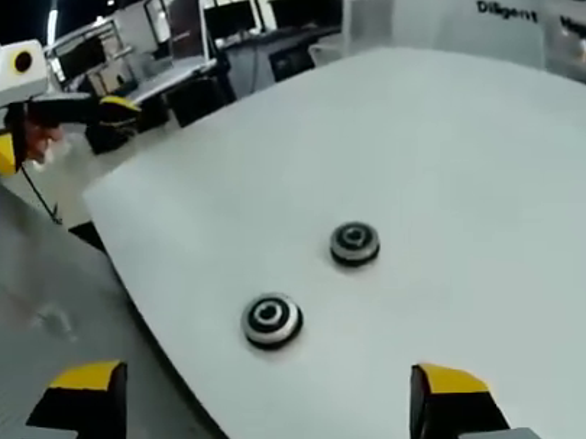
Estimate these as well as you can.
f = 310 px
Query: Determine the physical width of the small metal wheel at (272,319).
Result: It's about 4.1 centimetres across.
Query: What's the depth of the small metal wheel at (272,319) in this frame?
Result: The camera is 20.3 centimetres from the small metal wheel at (272,319).
